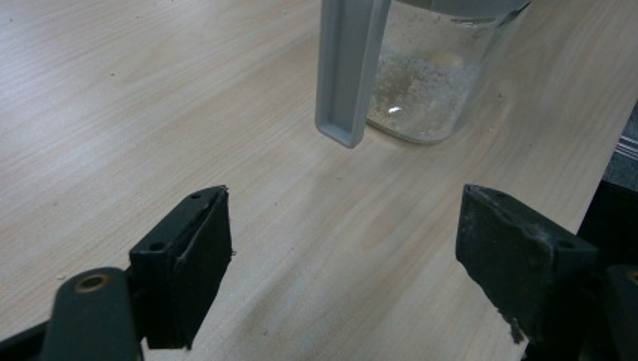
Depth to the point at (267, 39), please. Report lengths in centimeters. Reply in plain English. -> About 23.2 centimeters.
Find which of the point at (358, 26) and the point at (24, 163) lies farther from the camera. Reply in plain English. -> The point at (24, 163) is the farther one.
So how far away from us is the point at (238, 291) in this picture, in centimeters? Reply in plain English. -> It's roughly 12.7 centimeters from the lens.
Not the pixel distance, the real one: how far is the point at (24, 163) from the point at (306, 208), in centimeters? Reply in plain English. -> Approximately 14.4 centimeters.
